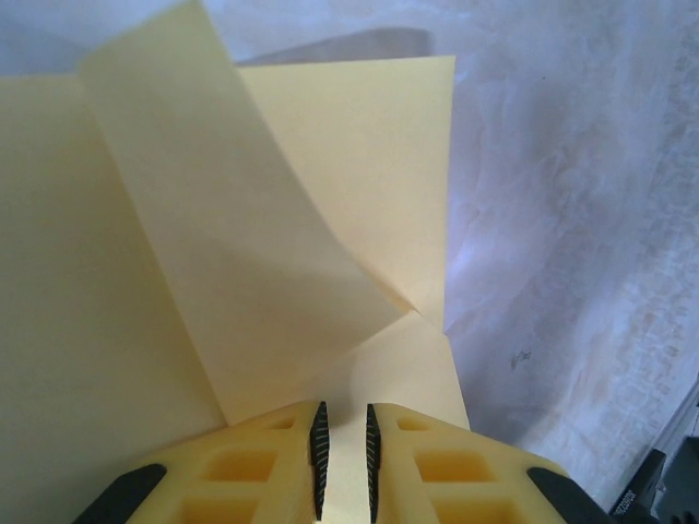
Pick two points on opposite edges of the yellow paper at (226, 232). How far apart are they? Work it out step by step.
Actual size ≈ 6.5 cm
Opposite edges: (106, 47), (317, 372)
Size in the image = √((317 − 106)² + (372 − 47)²) = 387 px
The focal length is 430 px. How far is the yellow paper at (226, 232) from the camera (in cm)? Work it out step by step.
Depth = focal length × actual size ÷ size in the image = 430 × 6.5 ÷ 387 = 7.2 cm
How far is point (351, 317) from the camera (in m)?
0.091
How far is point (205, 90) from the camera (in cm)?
6.2
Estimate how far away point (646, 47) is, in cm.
16.3
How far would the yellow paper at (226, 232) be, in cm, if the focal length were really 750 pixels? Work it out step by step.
Depth = focal length × actual size ÷ size in the image = 750 × 6.5 ÷ 387 = 12.6 cm
